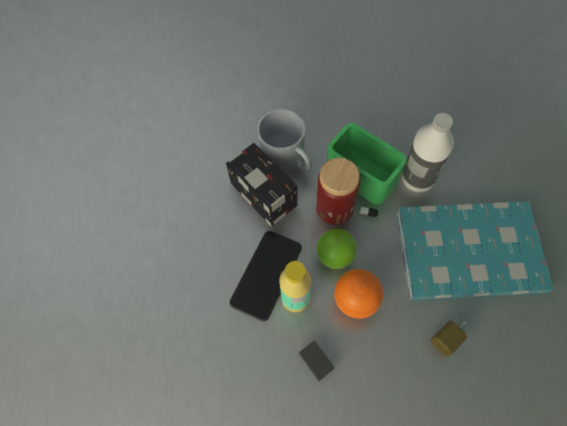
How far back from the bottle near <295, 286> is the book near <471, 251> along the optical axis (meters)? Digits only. 0.124
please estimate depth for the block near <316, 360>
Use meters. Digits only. 0.811
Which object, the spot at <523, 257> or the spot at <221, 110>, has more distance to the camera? spot at <221, 110>
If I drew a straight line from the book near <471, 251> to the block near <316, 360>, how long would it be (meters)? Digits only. 0.334
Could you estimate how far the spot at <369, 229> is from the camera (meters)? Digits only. 0.924
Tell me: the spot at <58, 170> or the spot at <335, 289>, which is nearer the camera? spot at <335, 289>
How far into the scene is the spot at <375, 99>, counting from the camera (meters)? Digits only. 1.045
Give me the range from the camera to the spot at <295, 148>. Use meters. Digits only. 0.916
